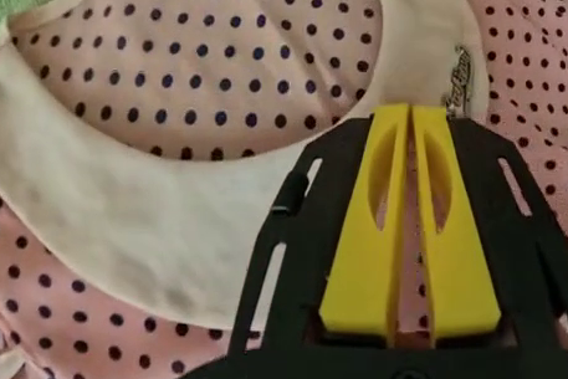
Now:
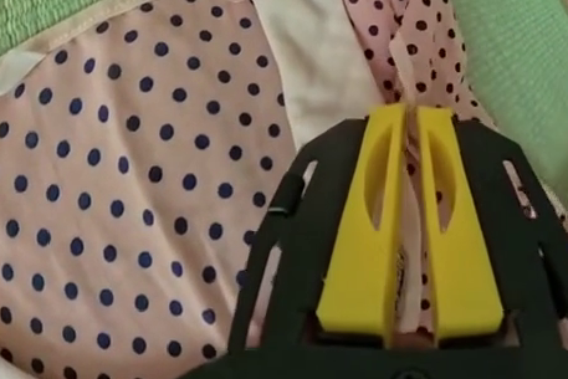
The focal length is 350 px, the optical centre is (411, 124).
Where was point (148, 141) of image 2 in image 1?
out of view
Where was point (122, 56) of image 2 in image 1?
out of view
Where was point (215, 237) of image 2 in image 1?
[313, 32]
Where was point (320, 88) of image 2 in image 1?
out of view
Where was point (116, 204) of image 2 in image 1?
[234, 18]
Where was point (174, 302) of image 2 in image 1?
[283, 81]
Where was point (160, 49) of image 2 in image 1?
out of view
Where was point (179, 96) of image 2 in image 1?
out of view
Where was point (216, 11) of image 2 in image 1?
out of view
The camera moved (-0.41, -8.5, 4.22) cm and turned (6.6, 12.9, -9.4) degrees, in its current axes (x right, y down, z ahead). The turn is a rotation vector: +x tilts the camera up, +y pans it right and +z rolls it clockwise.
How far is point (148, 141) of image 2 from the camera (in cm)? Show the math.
Same point in image 1: out of view, so can't triangulate
Depth by eye: about 11.6 cm
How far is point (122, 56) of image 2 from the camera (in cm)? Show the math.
Same point in image 1: out of view, so can't triangulate
Depth by eye: about 11.4 cm
